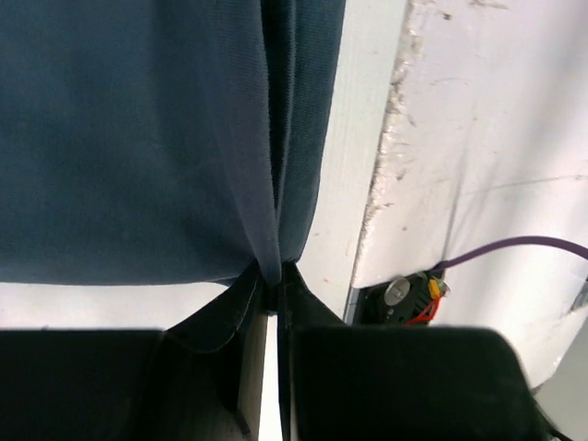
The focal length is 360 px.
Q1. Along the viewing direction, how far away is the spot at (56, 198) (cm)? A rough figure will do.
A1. 16

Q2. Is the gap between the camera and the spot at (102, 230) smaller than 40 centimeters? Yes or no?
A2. Yes.

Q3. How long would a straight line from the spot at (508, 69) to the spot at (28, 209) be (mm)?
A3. 332

